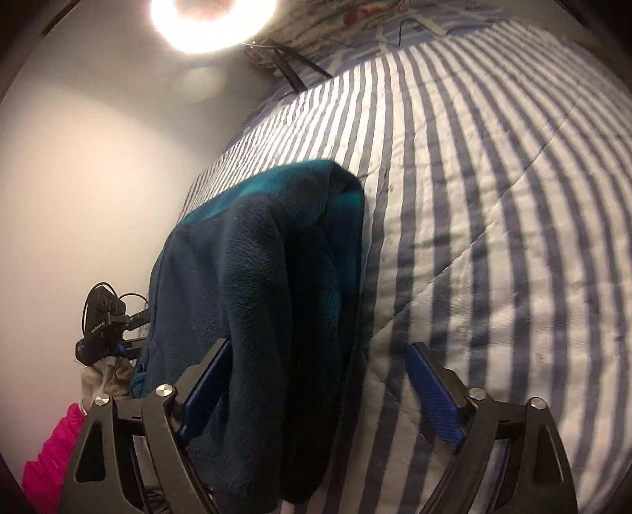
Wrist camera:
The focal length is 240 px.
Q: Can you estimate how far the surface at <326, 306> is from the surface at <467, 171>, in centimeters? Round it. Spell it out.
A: thirteen centimetres
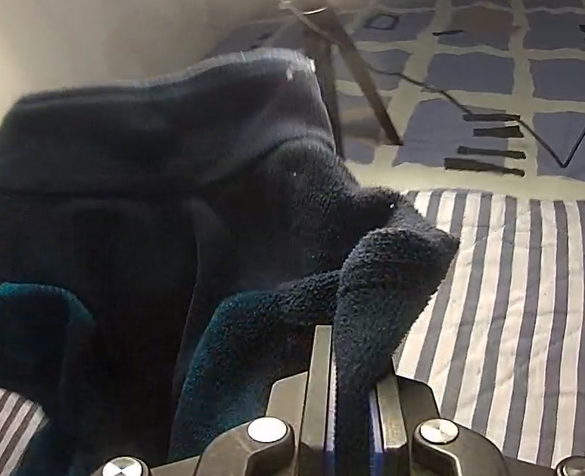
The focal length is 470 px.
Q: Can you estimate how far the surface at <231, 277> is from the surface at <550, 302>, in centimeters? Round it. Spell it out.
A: twenty-three centimetres
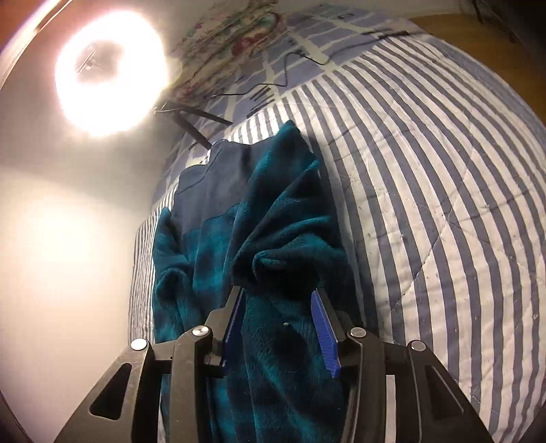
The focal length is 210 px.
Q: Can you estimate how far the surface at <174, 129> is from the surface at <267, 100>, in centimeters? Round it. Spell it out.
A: seventy-one centimetres
